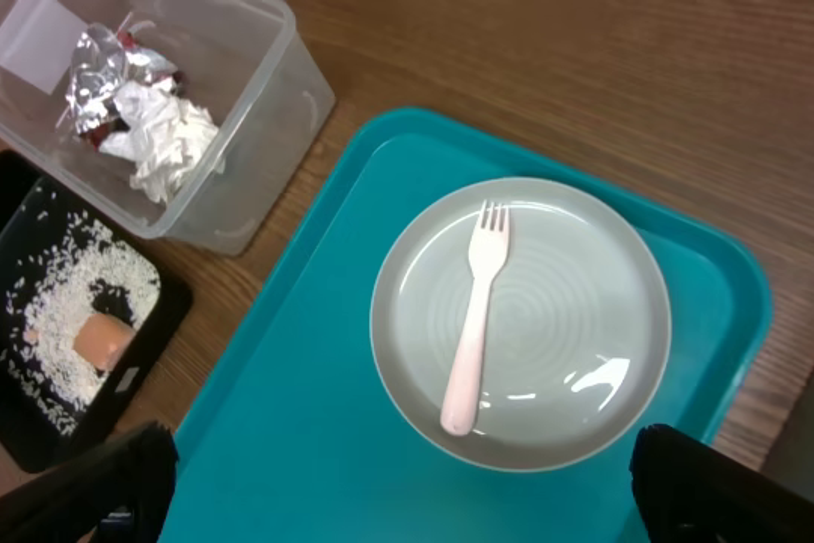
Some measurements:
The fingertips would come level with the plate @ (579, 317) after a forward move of 8.0 in.
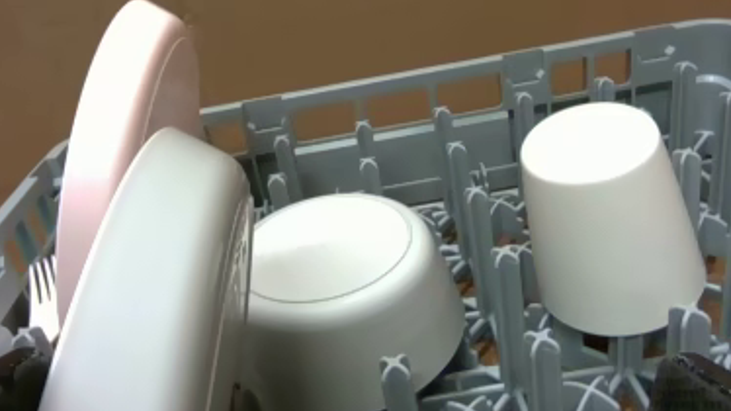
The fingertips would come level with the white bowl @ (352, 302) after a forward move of 5.2 in.
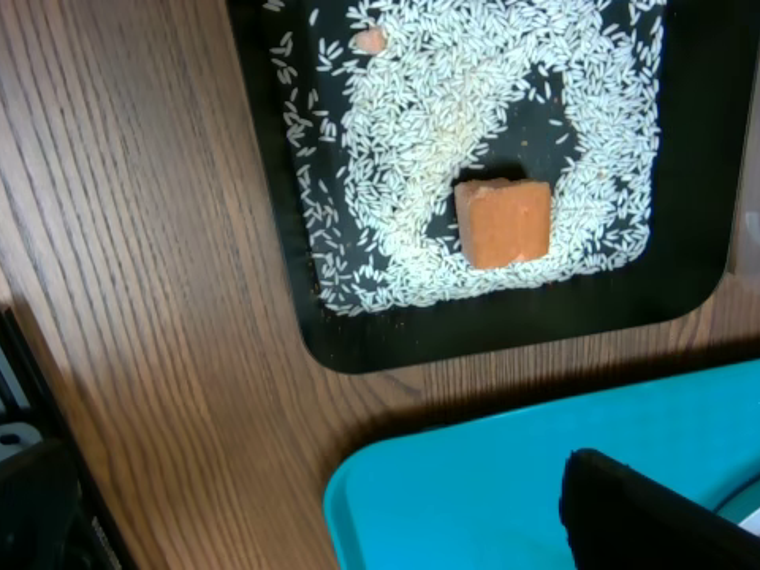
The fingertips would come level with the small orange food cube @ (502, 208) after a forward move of 5.7 in.
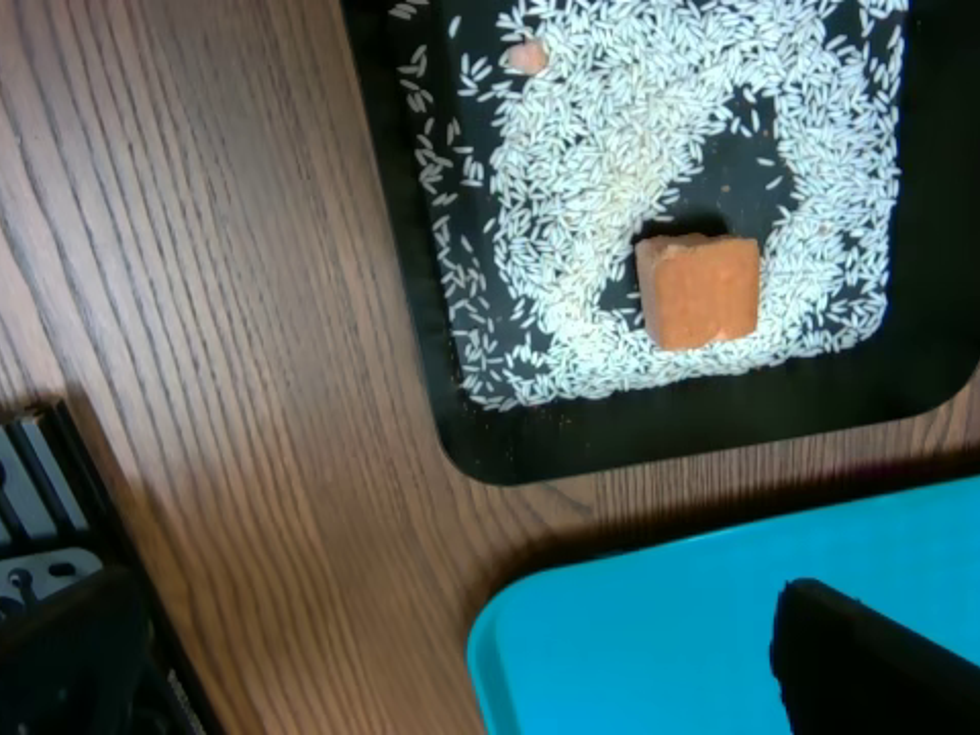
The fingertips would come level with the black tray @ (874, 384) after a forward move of 6.4 in.
